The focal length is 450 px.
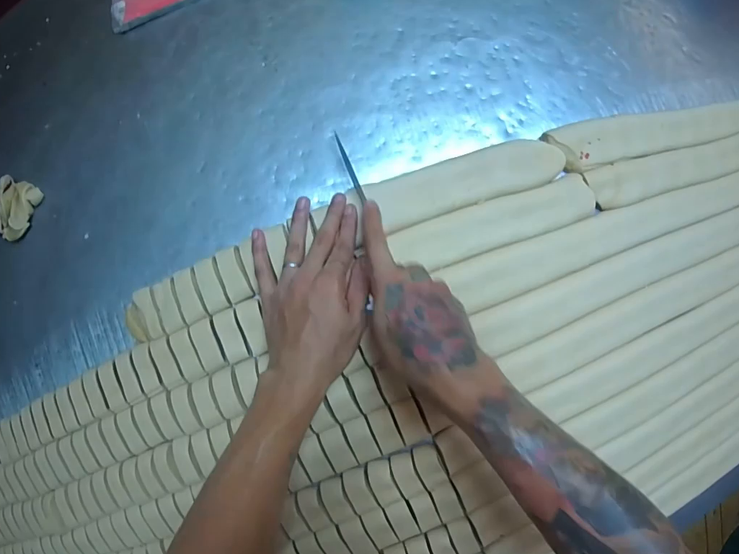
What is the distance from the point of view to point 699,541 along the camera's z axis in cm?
108.6

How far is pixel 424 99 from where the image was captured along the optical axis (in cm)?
48.6

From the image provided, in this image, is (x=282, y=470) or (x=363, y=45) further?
(x=363, y=45)

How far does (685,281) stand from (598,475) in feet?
1.065

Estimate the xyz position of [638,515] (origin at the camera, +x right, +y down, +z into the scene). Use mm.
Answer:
(189, 168, 240)

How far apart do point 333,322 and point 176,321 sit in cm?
17.6

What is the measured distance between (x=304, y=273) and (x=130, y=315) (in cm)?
20.9

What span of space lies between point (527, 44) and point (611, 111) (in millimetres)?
140

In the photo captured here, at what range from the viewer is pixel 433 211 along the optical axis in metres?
0.455

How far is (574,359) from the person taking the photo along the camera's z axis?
1.457 feet

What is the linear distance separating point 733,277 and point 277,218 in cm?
58.4

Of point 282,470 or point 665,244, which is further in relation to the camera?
point 665,244

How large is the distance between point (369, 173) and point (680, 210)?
0.384 metres

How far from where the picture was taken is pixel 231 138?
48.1 cm

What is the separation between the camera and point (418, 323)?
349 mm

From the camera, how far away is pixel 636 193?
0.455 m

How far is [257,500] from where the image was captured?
1.006 ft

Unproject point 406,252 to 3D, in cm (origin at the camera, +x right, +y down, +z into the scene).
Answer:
(3.7, -2.5, 45.1)

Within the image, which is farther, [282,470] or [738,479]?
[738,479]

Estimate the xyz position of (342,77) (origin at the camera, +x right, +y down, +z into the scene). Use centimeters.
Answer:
(-3.9, -23.5, 48.7)

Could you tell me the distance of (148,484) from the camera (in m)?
0.412
